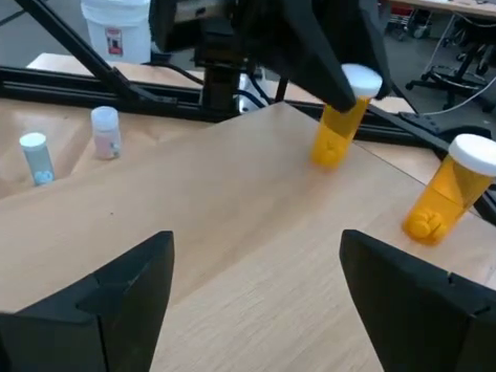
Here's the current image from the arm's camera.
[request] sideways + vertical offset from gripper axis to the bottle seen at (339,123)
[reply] 6 centimetres to the right, 2 centimetres up
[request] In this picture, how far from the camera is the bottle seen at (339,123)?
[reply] 22 centimetres
